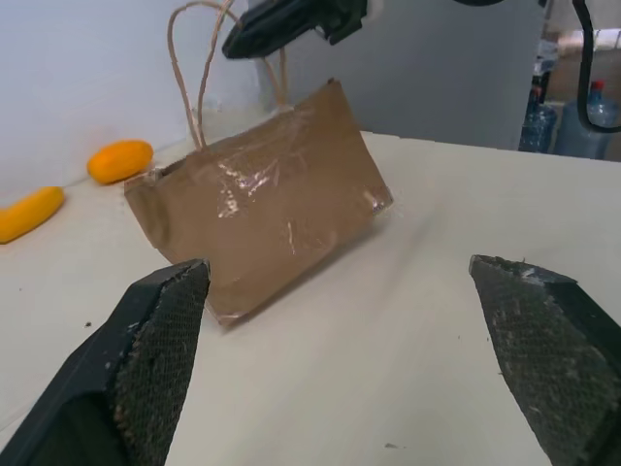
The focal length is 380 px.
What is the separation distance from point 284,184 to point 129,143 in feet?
1.508

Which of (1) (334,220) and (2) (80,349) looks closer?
(2) (80,349)

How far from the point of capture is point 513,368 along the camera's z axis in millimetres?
82

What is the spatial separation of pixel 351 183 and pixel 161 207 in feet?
0.541

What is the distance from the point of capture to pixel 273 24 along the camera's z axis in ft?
0.809

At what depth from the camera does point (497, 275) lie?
0.089 meters

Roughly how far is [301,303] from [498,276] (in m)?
0.263

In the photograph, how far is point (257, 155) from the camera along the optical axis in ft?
1.066

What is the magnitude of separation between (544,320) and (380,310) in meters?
0.258

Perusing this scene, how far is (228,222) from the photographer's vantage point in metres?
0.315

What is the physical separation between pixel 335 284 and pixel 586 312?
29.5cm

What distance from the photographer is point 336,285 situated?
0.360m

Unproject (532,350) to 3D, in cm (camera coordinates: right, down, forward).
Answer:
(4.4, 2.2, 7.6)

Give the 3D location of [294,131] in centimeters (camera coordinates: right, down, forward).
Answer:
(-1.4, -9.2, 33.7)

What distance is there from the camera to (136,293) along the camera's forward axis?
74 mm

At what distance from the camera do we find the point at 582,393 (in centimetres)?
6.3

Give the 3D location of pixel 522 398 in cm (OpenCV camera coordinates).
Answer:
(4.4, 3.3, 7.9)

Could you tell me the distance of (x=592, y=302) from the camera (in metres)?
0.070

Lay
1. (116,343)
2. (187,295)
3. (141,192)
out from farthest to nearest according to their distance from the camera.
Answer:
(141,192)
(187,295)
(116,343)

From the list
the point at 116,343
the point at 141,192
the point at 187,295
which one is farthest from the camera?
the point at 141,192

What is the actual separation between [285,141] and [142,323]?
0.285 metres

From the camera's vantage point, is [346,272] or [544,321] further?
[346,272]

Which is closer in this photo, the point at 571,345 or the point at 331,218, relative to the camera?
the point at 571,345
